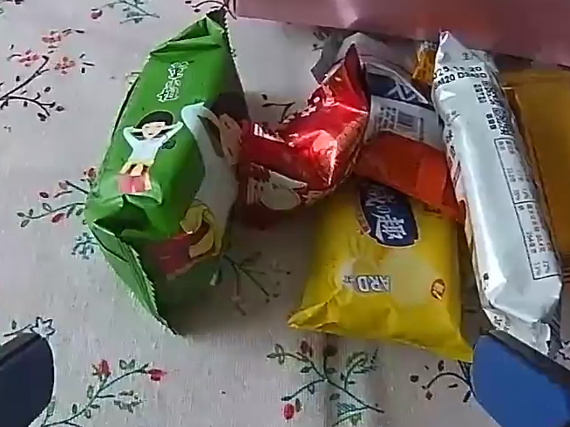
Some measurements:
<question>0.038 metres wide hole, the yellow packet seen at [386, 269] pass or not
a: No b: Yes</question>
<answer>a</answer>
